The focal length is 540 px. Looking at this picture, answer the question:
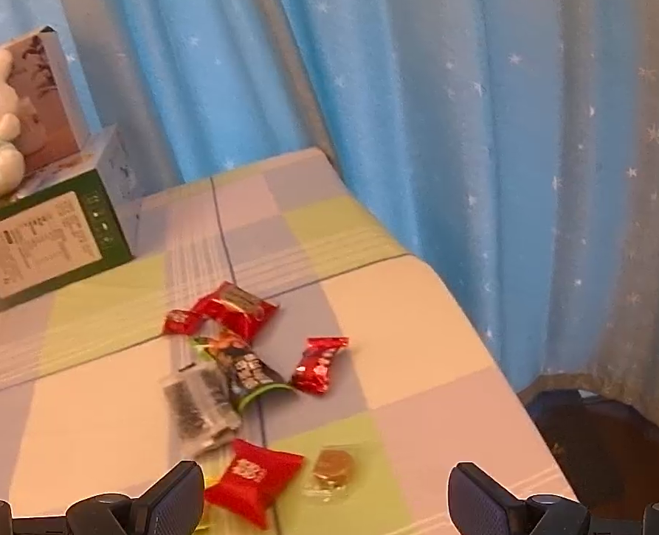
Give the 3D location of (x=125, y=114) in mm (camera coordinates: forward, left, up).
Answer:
(822, 322, 252)

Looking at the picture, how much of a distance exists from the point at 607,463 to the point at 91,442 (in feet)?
3.729

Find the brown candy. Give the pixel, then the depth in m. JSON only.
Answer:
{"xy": [332, 466], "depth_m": 0.325}

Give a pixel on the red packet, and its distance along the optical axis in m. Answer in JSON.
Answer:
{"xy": [254, 480], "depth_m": 0.310}

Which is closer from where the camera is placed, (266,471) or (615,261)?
(266,471)

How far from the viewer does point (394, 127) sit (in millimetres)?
937

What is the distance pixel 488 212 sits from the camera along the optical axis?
943 millimetres

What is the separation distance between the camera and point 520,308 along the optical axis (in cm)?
111.0

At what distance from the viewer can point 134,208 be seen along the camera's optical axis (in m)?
0.760

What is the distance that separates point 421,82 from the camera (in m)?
0.868

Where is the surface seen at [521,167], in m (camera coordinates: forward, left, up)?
(0.938, -0.339, 0.184)

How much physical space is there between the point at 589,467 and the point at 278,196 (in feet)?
3.079

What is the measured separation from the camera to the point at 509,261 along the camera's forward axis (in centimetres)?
103.9

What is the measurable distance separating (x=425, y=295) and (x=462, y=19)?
516mm

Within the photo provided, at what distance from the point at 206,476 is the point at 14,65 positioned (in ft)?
1.969

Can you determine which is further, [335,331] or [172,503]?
[335,331]

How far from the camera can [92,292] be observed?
605 mm

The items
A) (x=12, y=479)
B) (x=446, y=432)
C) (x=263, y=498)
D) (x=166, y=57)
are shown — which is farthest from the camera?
(x=166, y=57)

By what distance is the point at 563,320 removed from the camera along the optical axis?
1.138m
